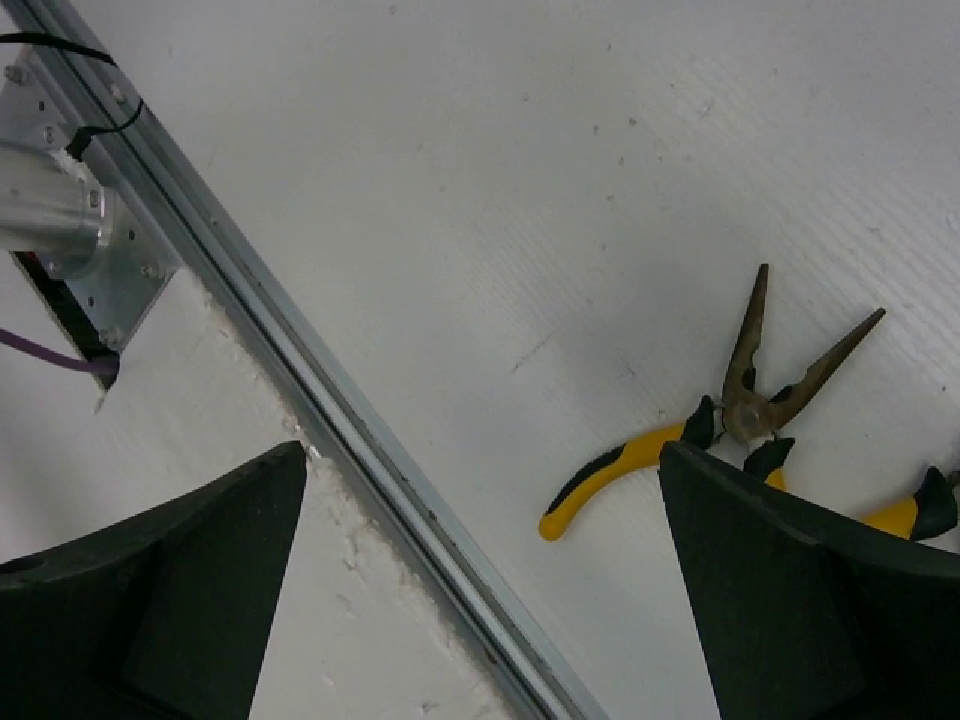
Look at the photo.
Question: With the origin at the arm base mount at x=75, y=225 and x increasing to the left in the image, is the metal rail at x=345, y=405's x coordinate positive or negative?
Answer: Negative

Question: Measuring horizontal pixel position from the image's left edge, is the arm base mount at x=75, y=225 nearer to that edge than the metal rail at x=345, y=405?
Answer: Yes

